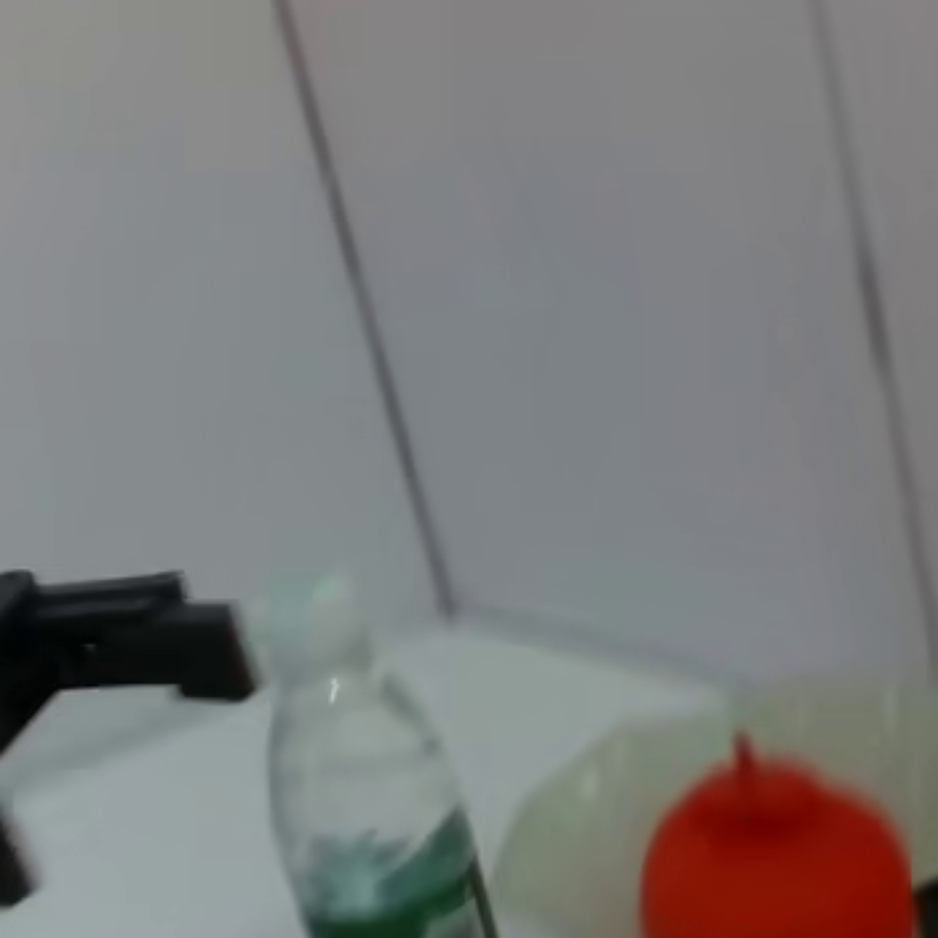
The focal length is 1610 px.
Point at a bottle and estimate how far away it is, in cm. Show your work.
Location: (380, 853)
Edge pixels: (292, 879), (469, 827)
Size in pixels = √((469 − 292)² + (879 − 827)²) = 184 px
Physical size ≈ 5.6 cm
Depth = focal length × physical size / size in pixels = 1610 × 5.6 / 184 = 49.0 cm
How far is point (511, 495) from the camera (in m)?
0.900
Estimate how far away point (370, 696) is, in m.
0.482
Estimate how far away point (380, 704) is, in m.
0.484
